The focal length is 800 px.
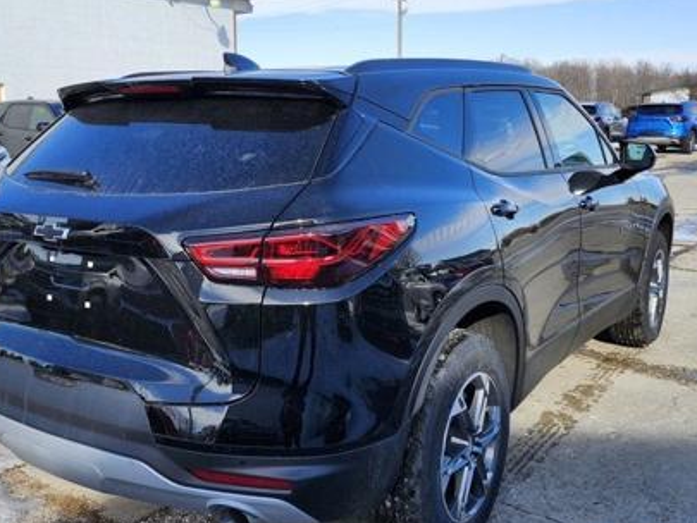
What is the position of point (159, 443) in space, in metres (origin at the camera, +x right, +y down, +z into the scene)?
(-0.55, 0.53, 2.33)

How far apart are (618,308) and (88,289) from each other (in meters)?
3.20

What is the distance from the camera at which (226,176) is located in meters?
2.43

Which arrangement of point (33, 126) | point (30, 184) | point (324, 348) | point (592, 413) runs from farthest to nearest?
1. point (33, 126)
2. point (592, 413)
3. point (30, 184)
4. point (324, 348)

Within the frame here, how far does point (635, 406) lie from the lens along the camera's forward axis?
441cm

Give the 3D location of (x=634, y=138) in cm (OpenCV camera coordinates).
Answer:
(929, -403, 2657)

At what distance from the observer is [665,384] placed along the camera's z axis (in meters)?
4.77

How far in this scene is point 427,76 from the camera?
311 cm

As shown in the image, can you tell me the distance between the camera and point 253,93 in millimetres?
2652

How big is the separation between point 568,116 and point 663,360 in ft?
6.13

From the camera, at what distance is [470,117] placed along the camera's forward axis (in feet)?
10.7

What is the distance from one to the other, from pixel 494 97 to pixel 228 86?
4.39 ft

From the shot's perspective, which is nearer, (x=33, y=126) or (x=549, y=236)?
(x=549, y=236)

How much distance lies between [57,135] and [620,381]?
347cm

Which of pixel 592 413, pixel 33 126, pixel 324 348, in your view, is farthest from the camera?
pixel 33 126

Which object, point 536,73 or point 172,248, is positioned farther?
point 536,73

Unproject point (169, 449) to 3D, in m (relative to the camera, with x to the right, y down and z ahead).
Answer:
(-0.52, 0.54, 2.32)

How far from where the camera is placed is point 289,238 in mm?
2236

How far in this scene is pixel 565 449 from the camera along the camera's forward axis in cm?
385

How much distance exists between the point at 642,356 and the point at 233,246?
384 cm

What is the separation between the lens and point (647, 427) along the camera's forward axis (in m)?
4.13

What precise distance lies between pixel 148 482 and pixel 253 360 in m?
0.51

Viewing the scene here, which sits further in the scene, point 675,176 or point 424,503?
point 675,176
